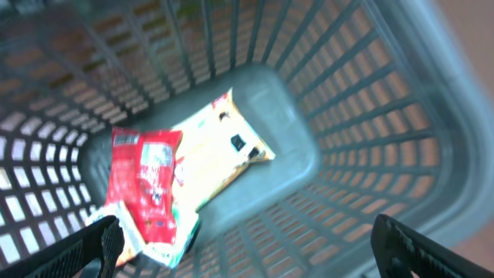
**Question:** To keep a tool well away from the packet at pixel (221, 145), on which side of the barcode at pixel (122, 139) should it wait, left or right in the image?
(a) right (b) left
**Answer:** b

**Question:** Once the image is turned upside down by a half-turn rotation, is the packet at pixel (221, 145) on the left or right of the barcode?
(a) left (b) right
**Answer:** a

